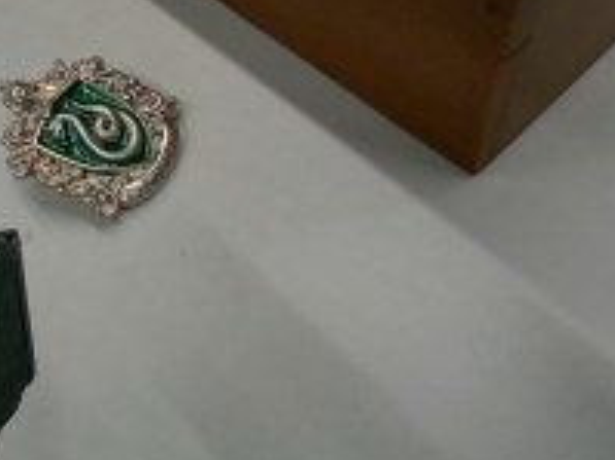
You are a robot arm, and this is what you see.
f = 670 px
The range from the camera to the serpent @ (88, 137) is 0.138m.
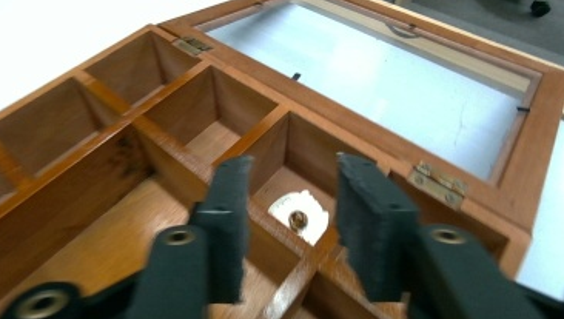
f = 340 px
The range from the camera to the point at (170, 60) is 0.244m.
